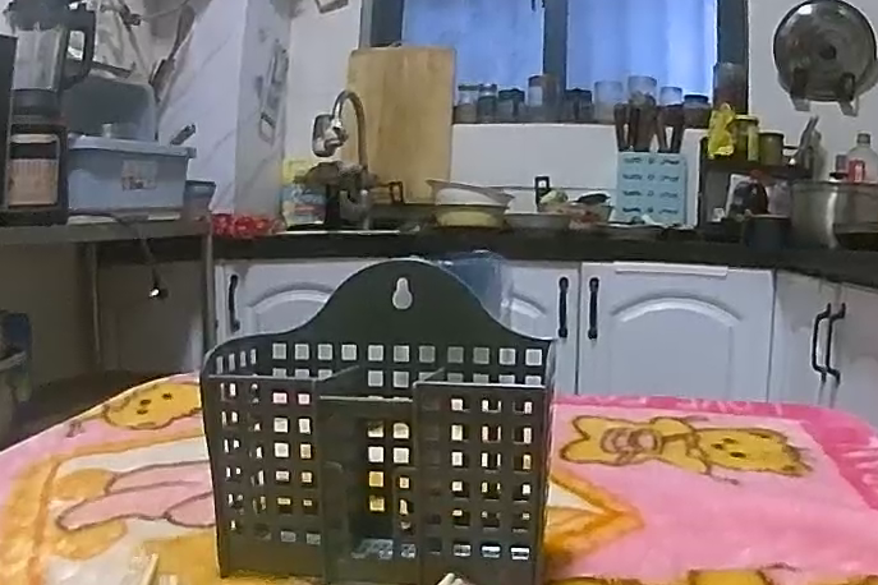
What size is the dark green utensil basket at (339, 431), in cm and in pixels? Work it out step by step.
Real size ≈ 17.6 cm
Opposite edges: (365, 582), (384, 262)
Size in the image = √((384 − 365)² + (582 − 262)²) = 321 px
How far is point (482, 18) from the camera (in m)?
2.214
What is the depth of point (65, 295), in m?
1.635
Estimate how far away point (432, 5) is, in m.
2.225
